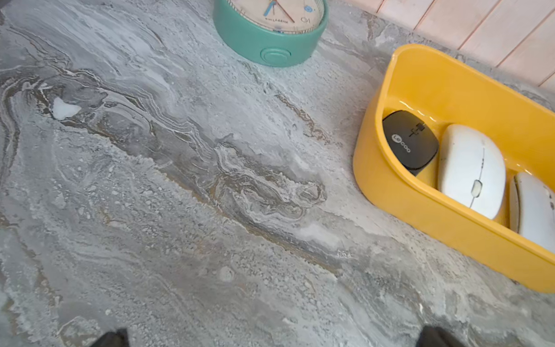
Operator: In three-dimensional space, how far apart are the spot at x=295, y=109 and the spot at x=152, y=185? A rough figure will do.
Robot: approximately 6 in
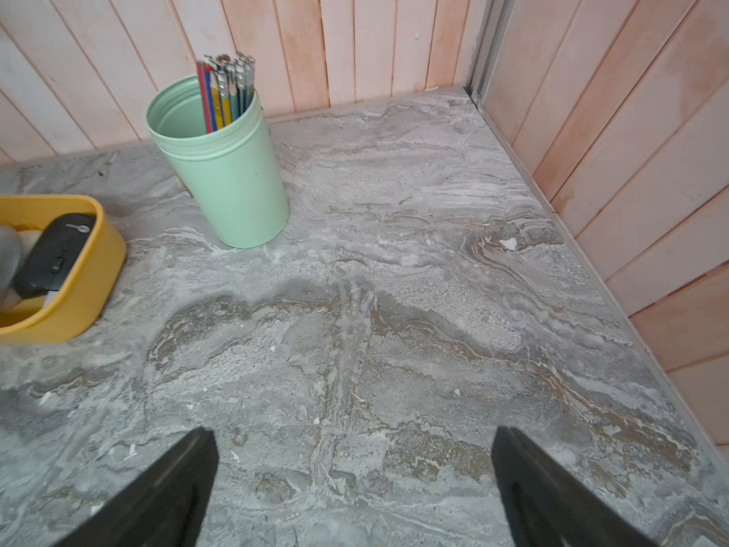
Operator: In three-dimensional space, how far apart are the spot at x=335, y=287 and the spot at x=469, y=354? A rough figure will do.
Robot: approximately 7 in
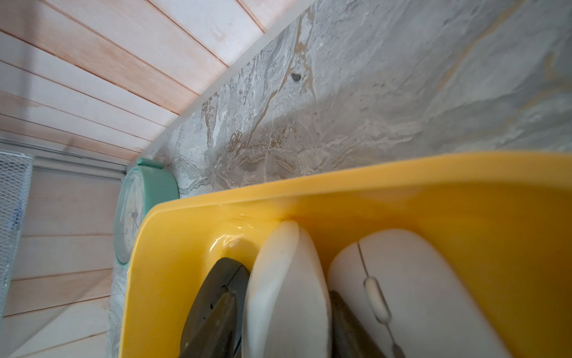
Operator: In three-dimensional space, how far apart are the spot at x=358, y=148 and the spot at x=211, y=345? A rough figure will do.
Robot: approximately 4 in
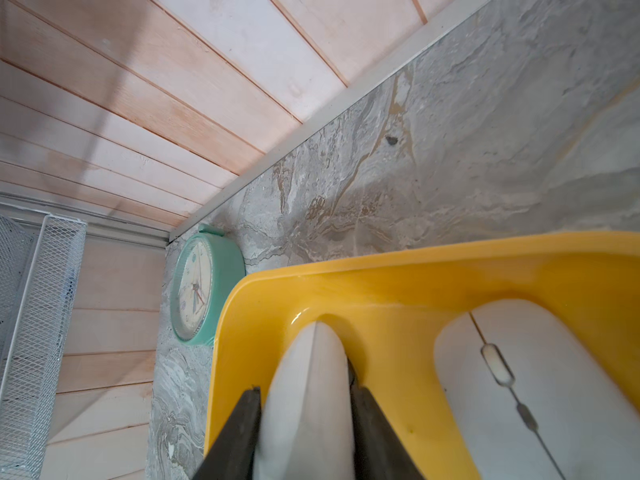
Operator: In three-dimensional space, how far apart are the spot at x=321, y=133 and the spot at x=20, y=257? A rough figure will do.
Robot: approximately 20 in
